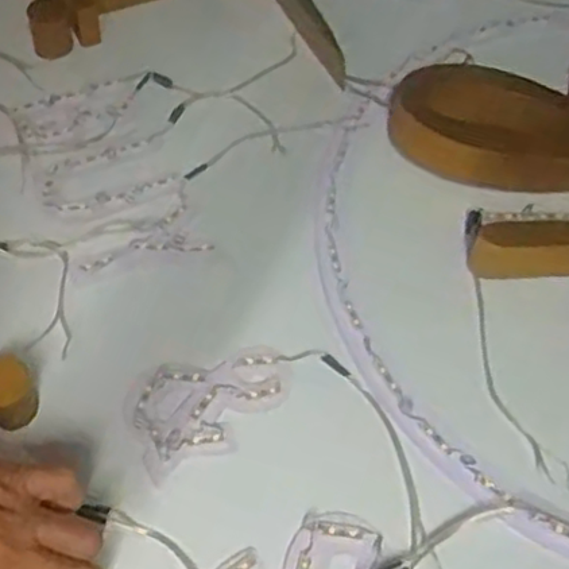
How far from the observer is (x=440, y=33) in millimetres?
751

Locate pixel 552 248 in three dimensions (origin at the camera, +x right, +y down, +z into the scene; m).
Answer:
(0.186, -0.025, 0.574)

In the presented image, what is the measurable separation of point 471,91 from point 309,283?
202 mm

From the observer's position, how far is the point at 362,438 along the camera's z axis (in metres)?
0.531

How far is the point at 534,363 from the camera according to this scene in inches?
22.50

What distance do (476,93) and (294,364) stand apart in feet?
0.846

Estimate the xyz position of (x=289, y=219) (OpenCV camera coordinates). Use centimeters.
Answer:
(0.3, -4.9, 60.7)

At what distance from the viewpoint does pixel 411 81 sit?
0.663m

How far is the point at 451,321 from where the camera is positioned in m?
0.587

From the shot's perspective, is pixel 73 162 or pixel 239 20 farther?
pixel 239 20

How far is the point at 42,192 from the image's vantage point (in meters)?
0.605

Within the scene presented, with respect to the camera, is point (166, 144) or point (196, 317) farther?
point (166, 144)

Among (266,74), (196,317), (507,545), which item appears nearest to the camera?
(507,545)

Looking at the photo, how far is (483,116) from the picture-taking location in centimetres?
61.3

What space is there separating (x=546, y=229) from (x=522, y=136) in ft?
0.261

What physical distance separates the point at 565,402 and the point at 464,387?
6.7 centimetres

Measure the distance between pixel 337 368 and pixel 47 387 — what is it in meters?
0.191

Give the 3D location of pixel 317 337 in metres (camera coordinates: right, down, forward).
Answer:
(0.022, 0.036, 0.559)

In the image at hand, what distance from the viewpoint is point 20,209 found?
59.3 centimetres

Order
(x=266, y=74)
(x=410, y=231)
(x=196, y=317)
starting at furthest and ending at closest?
(x=266, y=74), (x=410, y=231), (x=196, y=317)

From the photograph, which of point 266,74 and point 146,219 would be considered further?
point 266,74

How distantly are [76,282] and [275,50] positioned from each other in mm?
279

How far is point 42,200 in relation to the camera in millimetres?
600
